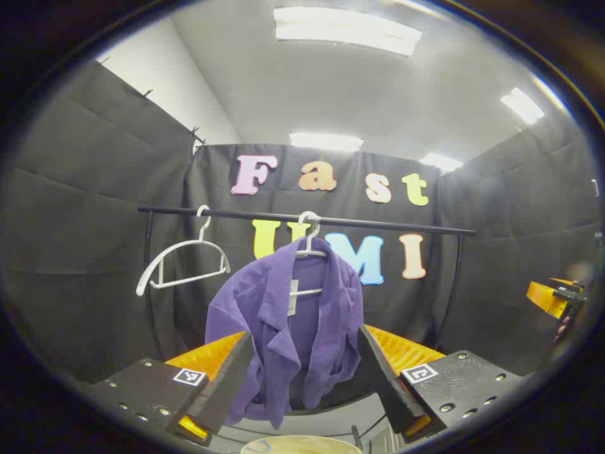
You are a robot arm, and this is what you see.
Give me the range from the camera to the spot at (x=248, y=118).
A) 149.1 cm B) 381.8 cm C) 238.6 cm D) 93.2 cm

C

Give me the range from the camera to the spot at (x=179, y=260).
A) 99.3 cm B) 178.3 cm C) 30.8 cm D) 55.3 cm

A

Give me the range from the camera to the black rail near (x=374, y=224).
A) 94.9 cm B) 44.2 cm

B

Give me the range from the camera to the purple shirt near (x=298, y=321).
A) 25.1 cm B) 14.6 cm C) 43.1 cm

C

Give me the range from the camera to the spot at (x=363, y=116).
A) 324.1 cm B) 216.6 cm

B

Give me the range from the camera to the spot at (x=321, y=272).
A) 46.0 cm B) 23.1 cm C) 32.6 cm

A

